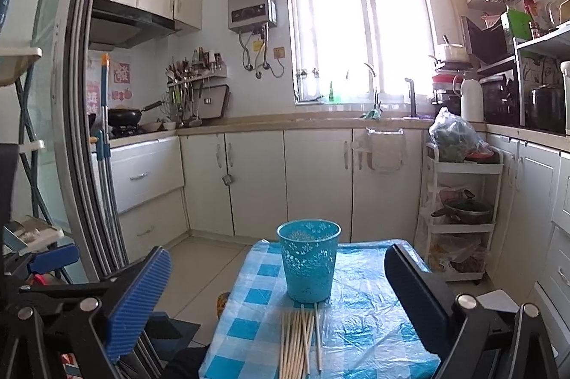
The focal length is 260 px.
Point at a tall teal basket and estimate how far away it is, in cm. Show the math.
Position in the image: (305, 283)
Edges: (283, 265), (335, 256)
Span in pixels = √((335 − 283)² + (265 − 256)²) = 53 px
Physical span ≈ 10.9 cm
Distance from the camera = focal length × physical span / span in pixels = 260 × 10.9 / 53 = 53.5 cm
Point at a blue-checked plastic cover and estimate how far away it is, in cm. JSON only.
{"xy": [379, 366], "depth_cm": 32.3}
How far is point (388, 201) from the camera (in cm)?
128.5
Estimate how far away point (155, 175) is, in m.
1.415
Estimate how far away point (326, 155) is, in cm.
134.8
